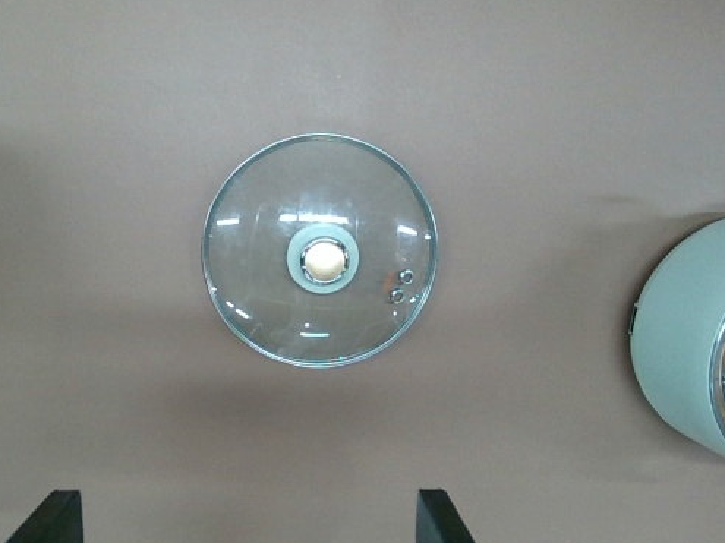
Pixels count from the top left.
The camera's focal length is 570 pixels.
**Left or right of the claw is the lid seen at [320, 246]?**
right

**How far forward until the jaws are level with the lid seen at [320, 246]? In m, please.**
0.386

